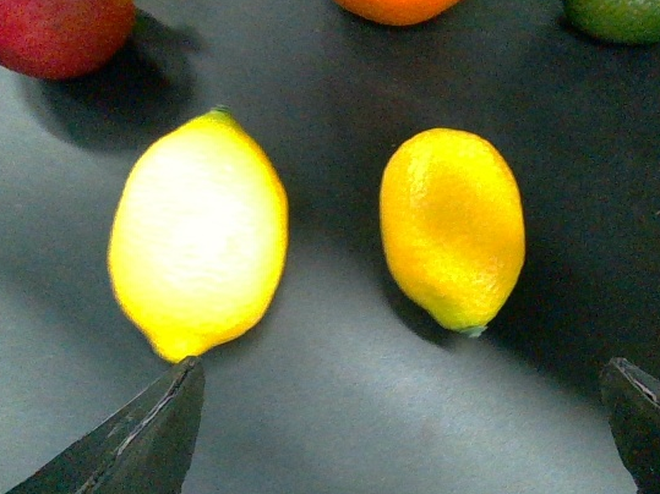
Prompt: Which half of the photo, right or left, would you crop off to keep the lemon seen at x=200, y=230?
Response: Right

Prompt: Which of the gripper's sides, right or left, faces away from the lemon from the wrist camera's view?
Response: Right

